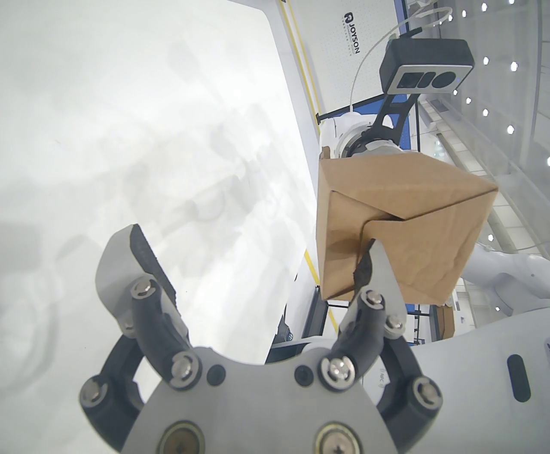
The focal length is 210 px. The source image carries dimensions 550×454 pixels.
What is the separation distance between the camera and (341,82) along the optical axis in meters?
2.33

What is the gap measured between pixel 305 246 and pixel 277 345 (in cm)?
46.6

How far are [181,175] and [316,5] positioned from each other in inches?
118.89

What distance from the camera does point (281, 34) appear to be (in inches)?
79.80

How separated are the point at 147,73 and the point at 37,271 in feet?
0.75

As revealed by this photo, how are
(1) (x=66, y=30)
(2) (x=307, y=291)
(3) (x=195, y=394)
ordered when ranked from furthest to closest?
(2) (x=307, y=291)
(1) (x=66, y=30)
(3) (x=195, y=394)

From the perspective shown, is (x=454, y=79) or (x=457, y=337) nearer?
(x=454, y=79)

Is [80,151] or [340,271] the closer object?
[340,271]

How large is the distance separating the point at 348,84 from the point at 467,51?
2789 millimetres

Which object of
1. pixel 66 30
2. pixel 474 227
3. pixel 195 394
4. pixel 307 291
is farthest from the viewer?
pixel 307 291

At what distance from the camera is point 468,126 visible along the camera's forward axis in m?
4.67

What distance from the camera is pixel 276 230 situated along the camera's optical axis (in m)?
0.47

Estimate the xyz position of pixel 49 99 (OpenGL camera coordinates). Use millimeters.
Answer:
(-172, 106, -149)

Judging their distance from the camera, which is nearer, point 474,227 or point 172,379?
point 172,379

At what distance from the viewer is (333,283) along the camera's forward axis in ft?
0.46

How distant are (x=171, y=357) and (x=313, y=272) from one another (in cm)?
229.6

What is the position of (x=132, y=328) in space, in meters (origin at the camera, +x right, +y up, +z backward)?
(-0.050, -0.037, -0.077)

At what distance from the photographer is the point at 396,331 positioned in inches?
3.01

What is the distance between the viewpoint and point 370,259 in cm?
10.7

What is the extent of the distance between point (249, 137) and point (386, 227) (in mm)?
348

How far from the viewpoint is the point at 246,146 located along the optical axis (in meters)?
0.39

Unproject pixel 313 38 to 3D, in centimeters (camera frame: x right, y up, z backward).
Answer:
(57.6, 218.5, -221.5)

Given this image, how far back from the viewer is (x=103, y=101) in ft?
0.60
